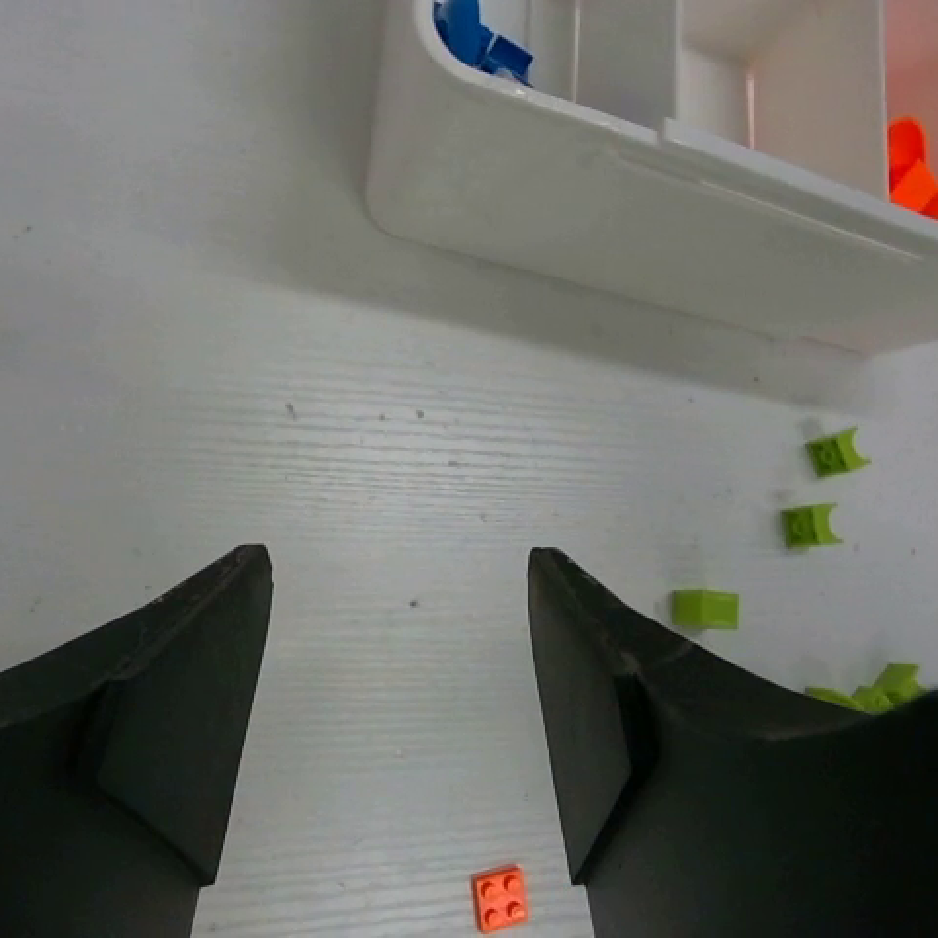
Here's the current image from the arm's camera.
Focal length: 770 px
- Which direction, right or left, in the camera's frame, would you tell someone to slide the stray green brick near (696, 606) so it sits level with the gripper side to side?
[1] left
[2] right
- [1] left
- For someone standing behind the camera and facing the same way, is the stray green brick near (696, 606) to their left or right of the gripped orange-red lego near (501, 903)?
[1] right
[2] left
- [1] right
